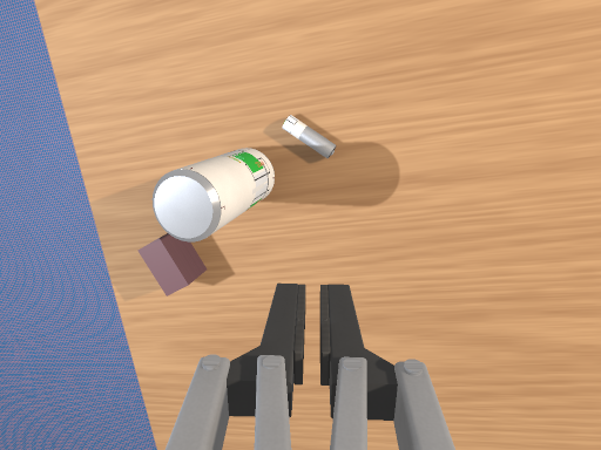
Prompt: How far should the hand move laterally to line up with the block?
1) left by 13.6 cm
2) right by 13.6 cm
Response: 1)

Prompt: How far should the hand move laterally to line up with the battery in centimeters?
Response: Left by 0.5 cm

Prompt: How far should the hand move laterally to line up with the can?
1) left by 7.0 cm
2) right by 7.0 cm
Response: 1)

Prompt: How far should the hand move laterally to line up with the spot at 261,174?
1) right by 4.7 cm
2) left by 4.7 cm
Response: 2)

